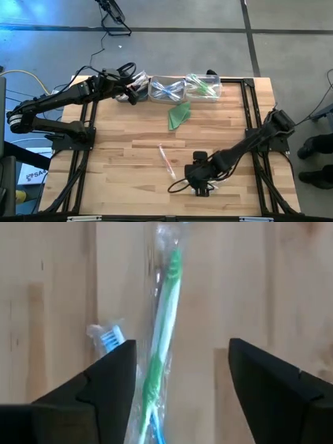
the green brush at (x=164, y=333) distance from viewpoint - 0.187 m.
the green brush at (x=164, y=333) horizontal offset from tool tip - 0.010 m left.
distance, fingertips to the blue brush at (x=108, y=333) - 0.096 m.
